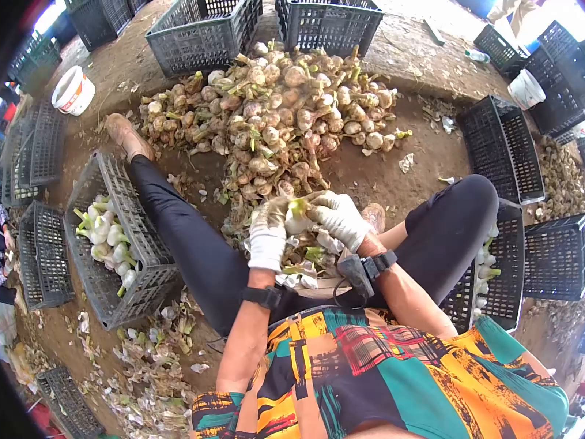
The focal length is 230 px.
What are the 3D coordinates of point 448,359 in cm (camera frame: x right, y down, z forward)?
(16.3, 15.1, 16.3)

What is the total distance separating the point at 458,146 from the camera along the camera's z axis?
2.324 feet

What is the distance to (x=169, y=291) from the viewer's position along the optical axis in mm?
612

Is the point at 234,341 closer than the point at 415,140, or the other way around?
the point at 234,341

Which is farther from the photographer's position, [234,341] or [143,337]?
[143,337]

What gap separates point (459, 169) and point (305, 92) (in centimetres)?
66.6

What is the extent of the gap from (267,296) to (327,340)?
0.382 feet

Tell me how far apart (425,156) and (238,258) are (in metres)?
0.727

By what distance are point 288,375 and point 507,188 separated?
2.872 feet

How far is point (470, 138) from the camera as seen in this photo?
0.675 meters

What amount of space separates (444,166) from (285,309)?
0.771m

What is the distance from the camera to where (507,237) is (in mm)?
526

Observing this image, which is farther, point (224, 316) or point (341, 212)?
point (224, 316)

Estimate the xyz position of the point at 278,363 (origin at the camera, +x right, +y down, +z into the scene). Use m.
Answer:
(-0.022, 0.180, 0.242)

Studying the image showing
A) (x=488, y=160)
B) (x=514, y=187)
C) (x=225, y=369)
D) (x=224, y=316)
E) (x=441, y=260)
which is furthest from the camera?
(x=488, y=160)

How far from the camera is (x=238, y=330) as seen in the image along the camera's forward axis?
1.040 feet

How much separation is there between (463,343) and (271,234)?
0.327m

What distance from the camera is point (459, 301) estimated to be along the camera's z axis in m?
0.492

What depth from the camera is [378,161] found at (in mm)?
695

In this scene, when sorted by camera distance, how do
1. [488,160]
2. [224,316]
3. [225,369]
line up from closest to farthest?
[225,369] → [224,316] → [488,160]

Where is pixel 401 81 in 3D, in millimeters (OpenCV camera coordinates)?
(394, -524, 658)

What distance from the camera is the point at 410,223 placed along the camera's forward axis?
0.424m

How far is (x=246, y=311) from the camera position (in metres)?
0.327
